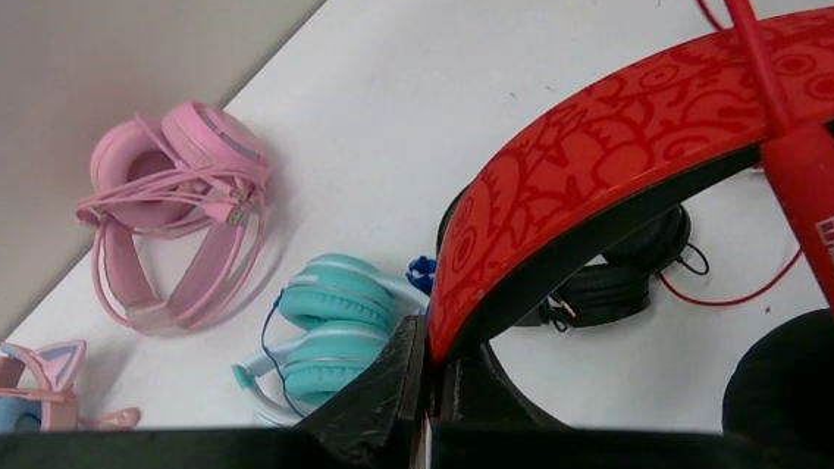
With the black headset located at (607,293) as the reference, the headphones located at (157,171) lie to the left in the picture.
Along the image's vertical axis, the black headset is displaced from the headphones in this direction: down.
